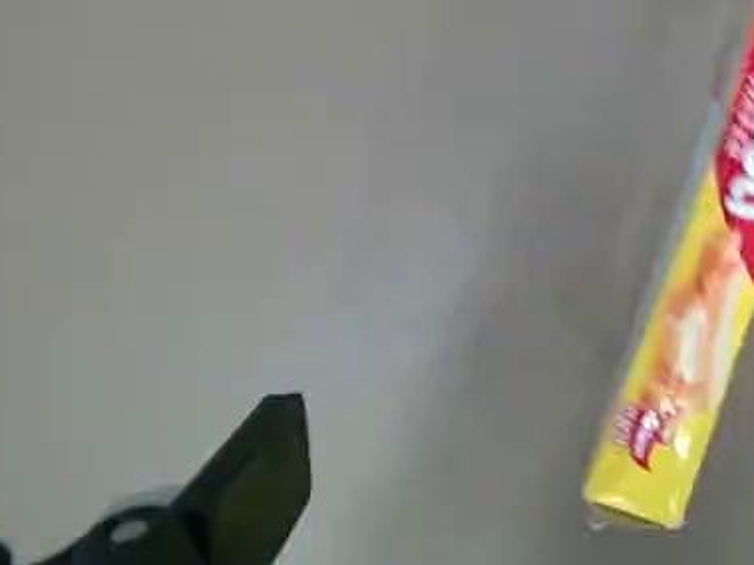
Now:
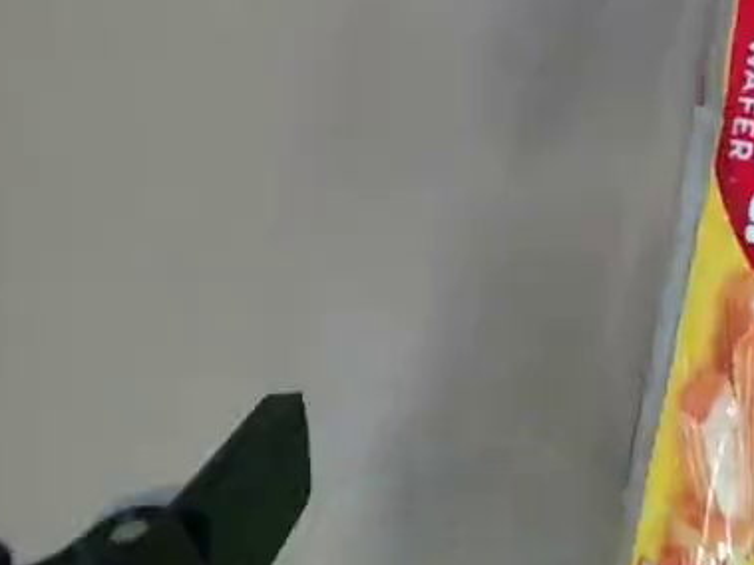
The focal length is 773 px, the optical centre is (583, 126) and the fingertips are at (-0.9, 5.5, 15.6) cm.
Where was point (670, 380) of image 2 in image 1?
[661, 293]
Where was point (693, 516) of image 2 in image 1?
[663, 378]
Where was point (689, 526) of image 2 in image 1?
[660, 383]
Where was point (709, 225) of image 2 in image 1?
[703, 194]
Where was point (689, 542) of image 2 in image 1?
[659, 393]
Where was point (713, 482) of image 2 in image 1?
[680, 359]
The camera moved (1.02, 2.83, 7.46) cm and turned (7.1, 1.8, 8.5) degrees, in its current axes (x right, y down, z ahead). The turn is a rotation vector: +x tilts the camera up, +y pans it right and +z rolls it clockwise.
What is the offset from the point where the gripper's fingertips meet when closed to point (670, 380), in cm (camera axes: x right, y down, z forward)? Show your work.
Match in image 1: (661, 293)
Lens distortion: small
Corrected for the turn = (661, 293) rotated by (-7.1, -1.8, -8.5) degrees = (671, 383)
Disparity in y = 383 − 380 = 3 px, too small to triangulate
Depth by eye ≈ 16.0 cm
Right of the camera = (x − centre x) × depth / focal length = (670 − 583) × 16.0 / 773 = 1.8 cm
Down from the camera = (y − centre y) × depth / focal length = (380 − 126) × 16.0 / 773 = 5.3 cm
From the fingertips = (right, down, depth) − fingertips = (1.8, 5.3, 16.0) − (-0.9, 5.5, 15.6) = (2.7, -0.2, 0.4) cm
Between the fingers? maybe
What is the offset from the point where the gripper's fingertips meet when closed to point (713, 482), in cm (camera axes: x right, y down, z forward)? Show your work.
Match in image 1: (680, 359)
Lens distortion: small, but the parallax is too slight for a reliable depth
Depth by eye ≈ 15.5 cm
Right of the camera = (x − centre x) × depth / focal length = (713 − 583) × 15.5 / 773 = 2.6 cm
Down from the camera = (y − centre y) × depth / focal length = (482 − 126) × 15.5 / 773 = 7.1 cm
From the fingertips = (right, down, depth) − fingertips = (2.6, 7.1, 15.5) − (-0.9, 5.5, 15.6) = (3.5, 1.6, -0.1) cm
Between the fingers? maybe
